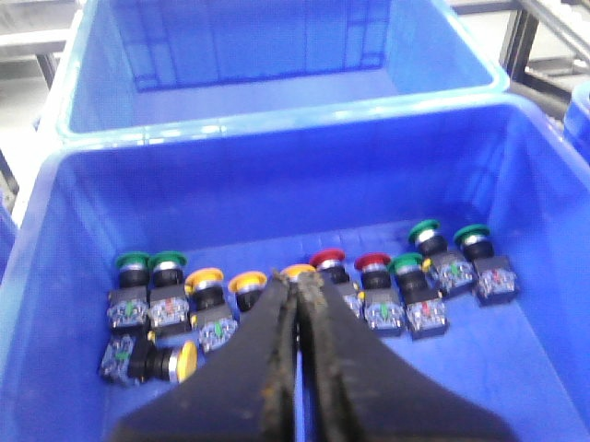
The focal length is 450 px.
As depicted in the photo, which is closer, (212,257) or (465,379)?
(465,379)

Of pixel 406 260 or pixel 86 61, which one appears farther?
pixel 86 61

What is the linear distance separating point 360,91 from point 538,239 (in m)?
0.372

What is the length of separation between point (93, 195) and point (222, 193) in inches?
4.48

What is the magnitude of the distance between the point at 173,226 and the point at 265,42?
360 millimetres

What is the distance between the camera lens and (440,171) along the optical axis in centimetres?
47.1

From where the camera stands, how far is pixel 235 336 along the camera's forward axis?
0.286 ft

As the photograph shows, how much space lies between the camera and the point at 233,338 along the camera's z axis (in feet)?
0.283

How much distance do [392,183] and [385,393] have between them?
41.8 centimetres

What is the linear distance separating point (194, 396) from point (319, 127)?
0.349 meters

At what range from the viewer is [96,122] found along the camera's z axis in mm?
483

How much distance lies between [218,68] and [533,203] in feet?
1.622

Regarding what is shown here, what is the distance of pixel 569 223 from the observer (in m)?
0.367

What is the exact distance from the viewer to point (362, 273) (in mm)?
452

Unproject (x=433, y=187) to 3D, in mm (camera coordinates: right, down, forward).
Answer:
(149, -14, 488)

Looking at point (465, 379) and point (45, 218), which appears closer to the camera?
point (45, 218)

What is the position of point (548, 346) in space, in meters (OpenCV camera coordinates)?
(0.230, 0.133, 0.415)

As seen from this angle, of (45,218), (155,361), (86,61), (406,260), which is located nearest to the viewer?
(45,218)

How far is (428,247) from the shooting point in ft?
1.538

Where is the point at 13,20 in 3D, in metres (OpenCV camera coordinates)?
(-0.557, -0.355, 0.898)

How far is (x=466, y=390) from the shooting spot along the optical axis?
398 mm

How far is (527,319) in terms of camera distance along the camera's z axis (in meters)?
0.443

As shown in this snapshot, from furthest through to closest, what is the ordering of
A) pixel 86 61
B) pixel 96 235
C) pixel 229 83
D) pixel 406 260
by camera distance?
pixel 229 83 → pixel 86 61 → pixel 406 260 → pixel 96 235
